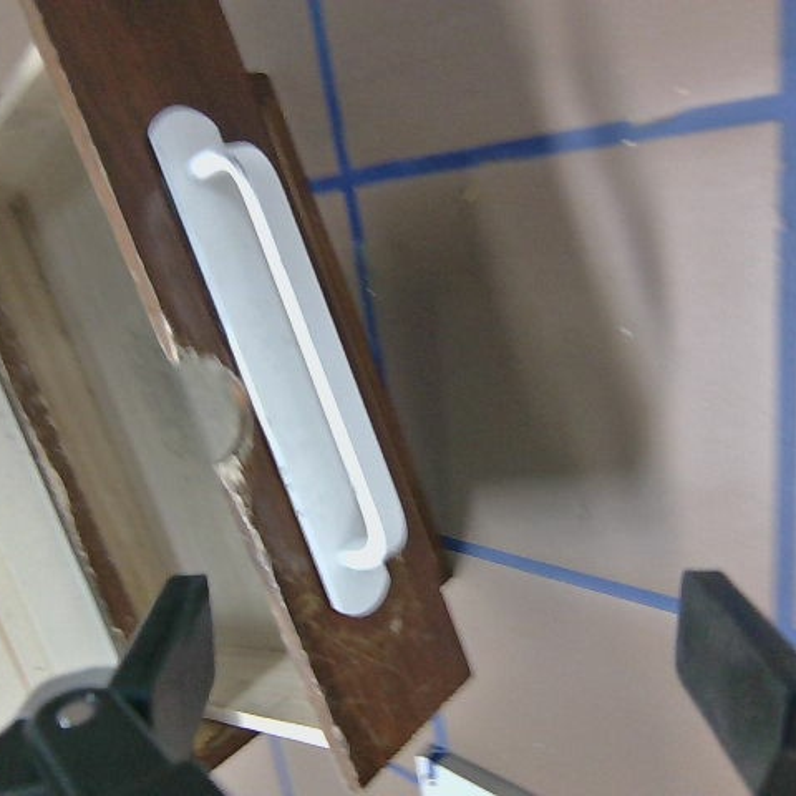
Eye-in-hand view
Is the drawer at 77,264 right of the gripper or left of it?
Left.
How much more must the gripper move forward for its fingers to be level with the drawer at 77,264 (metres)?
0.209 m.
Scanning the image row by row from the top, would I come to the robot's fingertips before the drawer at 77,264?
No.
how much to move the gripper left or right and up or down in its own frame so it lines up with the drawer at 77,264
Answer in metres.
Left by 0.158 m, then up by 0.056 m.
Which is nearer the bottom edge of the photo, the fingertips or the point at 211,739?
The point at 211,739.
